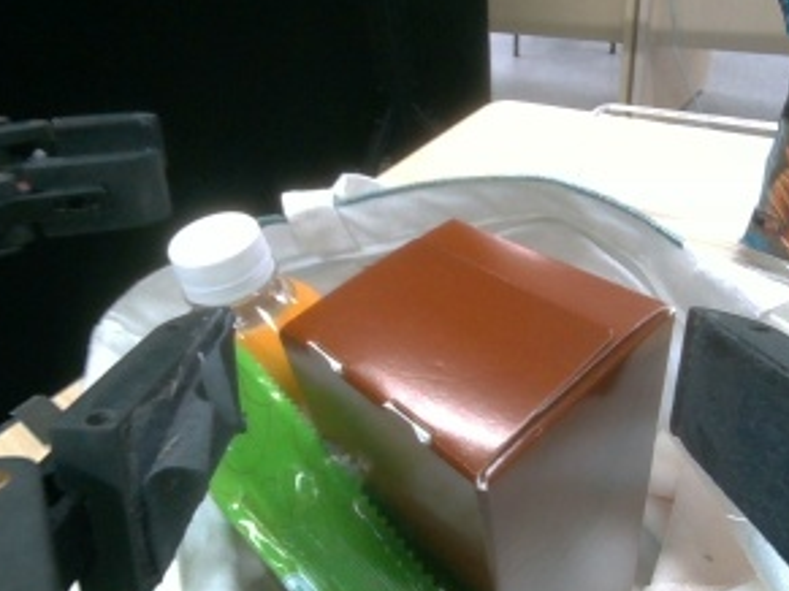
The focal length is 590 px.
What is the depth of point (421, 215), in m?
0.241
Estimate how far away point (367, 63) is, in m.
1.494
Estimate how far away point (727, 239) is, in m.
0.408
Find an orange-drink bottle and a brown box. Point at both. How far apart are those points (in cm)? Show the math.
Orange-drink bottle: pixel (223, 264), depth: about 18.1 cm
Brown box: pixel (478, 359), depth: about 10.2 cm
Difference across the image: about 7.1 cm
Depth difference = 18.1 - 10.2 = 7.9 cm
Total distance = sqrt(difference across the image^2 + depth difference^2) = sqrt(7.1^2 + 7.9^2) = 10.6 cm
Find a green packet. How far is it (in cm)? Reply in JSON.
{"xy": [291, 497], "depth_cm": 14.3}
